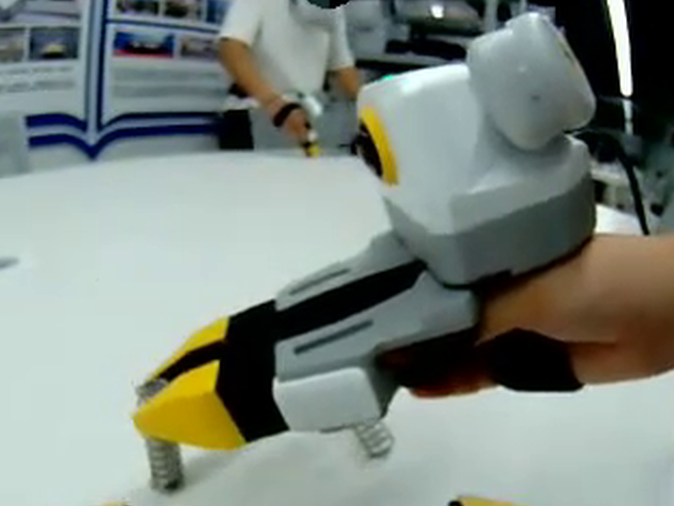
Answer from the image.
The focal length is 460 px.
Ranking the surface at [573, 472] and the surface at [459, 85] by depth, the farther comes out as the surface at [573, 472].
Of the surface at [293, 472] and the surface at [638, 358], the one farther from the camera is the surface at [293, 472].
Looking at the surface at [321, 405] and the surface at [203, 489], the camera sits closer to the surface at [321, 405].
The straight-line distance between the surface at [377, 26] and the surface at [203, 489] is 111.3 inches.
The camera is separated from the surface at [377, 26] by 100.7 inches.
